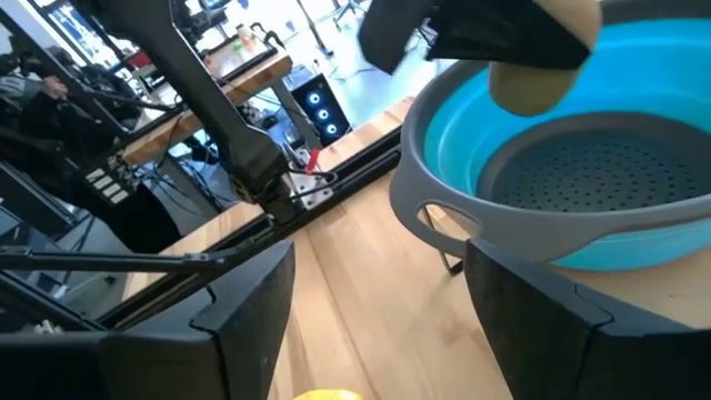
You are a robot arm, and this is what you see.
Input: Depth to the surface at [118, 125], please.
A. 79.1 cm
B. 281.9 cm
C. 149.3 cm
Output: C
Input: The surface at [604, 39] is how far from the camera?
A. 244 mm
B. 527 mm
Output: A
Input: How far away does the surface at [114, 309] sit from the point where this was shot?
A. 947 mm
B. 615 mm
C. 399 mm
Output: B
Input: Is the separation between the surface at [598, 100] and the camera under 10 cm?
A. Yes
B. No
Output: B
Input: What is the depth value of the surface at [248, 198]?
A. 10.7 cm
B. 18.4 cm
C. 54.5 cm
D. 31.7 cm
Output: C
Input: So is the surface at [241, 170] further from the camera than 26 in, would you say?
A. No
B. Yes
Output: A
